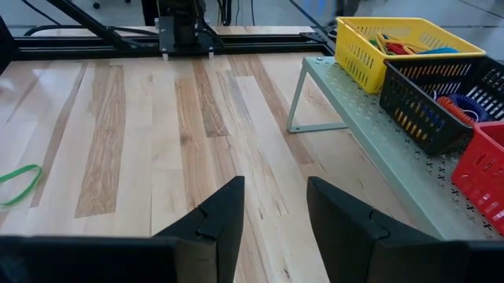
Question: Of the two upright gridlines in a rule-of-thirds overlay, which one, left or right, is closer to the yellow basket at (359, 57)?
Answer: right

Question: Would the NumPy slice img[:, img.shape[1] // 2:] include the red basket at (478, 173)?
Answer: yes

